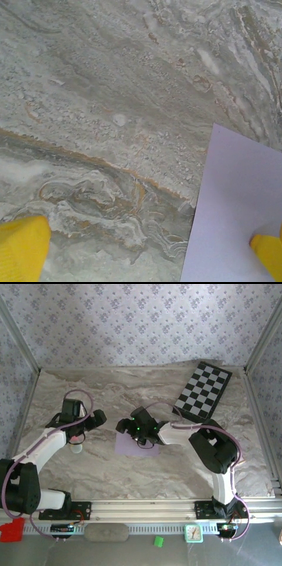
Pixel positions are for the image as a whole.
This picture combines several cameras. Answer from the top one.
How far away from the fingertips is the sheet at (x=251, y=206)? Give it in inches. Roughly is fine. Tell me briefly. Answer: Around 7 inches, I'd say.
